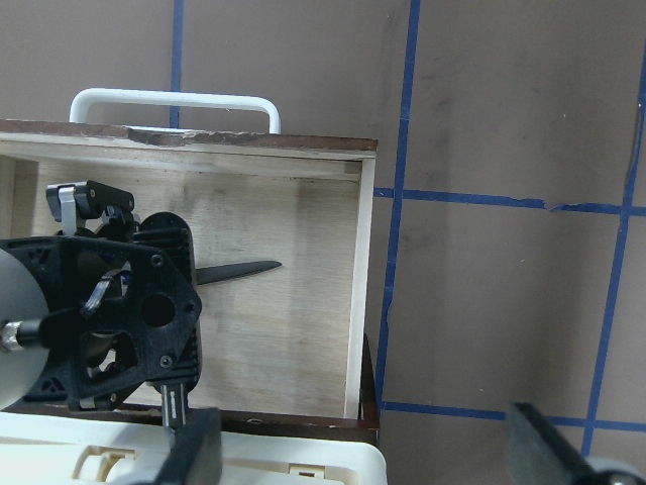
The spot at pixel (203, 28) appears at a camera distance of 48cm.
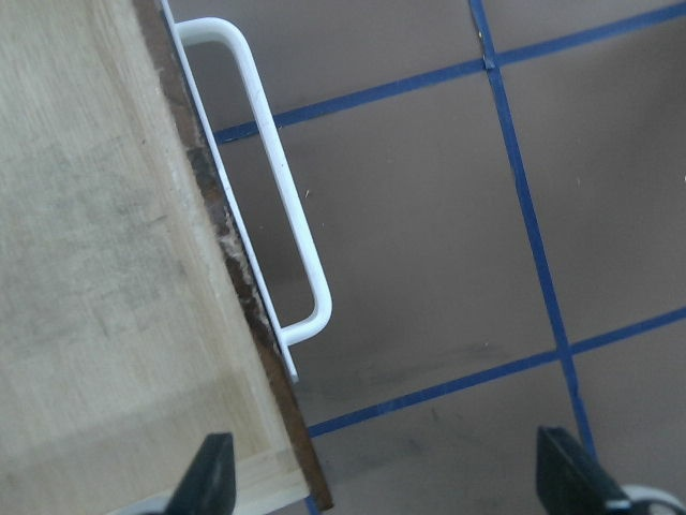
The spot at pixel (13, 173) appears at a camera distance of 25cm.
